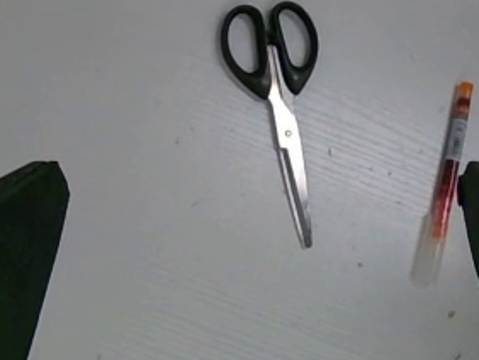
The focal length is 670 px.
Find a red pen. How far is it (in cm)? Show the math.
Location: (449, 162)
Opposite edges: (421, 285), (469, 81)
Apparent size = sqrt((469 - 421)^2 + (285 - 81)^2) = 210 px
Real size: about 14.3 cm
Depth = focal length * real size / apparent size = 670 * 14.3 / 210 = 45.6 cm
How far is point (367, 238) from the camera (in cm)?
42.1
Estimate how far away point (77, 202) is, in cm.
37.5
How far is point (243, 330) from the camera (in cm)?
38.6
